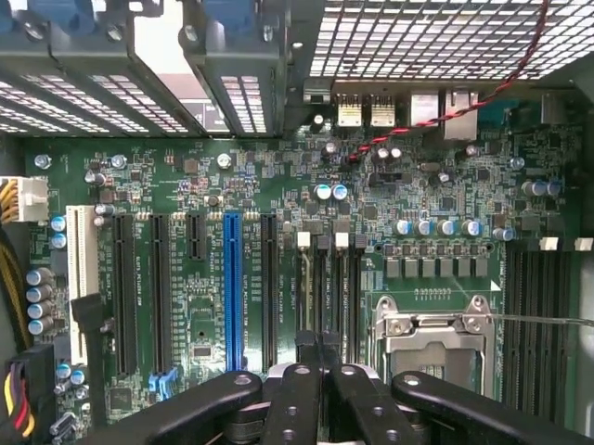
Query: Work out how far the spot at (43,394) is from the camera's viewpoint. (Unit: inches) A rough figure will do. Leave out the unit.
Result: 8
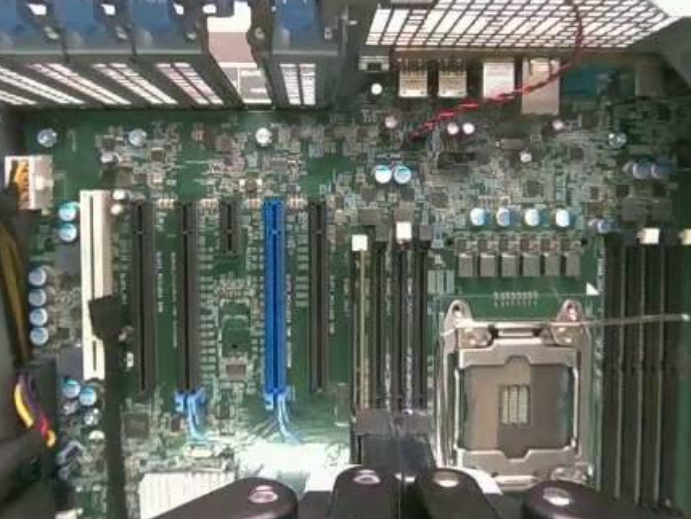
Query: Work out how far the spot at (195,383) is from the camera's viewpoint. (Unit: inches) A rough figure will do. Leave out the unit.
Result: 12
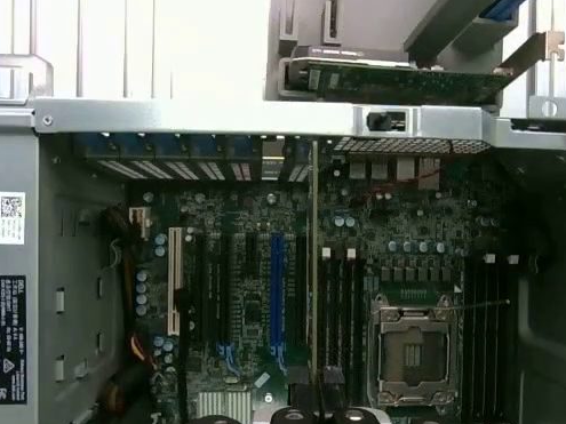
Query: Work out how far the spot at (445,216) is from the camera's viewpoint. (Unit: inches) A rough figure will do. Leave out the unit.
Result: 15
